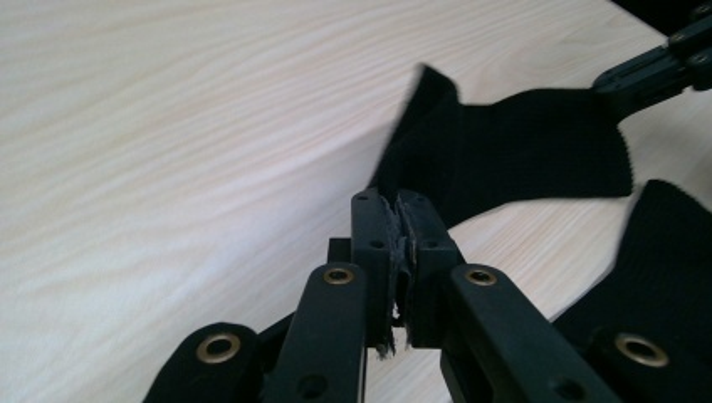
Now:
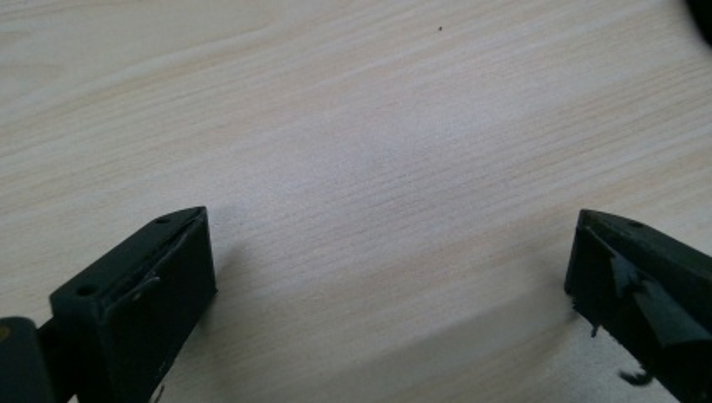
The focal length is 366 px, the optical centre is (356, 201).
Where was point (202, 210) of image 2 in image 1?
on the gripper
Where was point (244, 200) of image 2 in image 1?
out of view
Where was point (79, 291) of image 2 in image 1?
on the gripper
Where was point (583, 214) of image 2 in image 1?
on the gripper
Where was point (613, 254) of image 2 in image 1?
on the gripper
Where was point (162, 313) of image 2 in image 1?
on the gripper
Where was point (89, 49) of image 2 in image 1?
out of view
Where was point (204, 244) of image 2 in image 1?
on the gripper
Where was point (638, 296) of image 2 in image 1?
on the gripper
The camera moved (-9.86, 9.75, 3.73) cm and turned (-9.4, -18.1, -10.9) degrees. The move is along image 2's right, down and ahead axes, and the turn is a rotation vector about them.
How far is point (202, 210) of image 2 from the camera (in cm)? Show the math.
Match in image 1: it moves with the camera, so can't triangulate
Estimated depth ≈ 8.4 cm
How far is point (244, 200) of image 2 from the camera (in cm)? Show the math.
Match in image 1: out of view, so can't triangulate
Estimated depth ≈ 10.7 cm
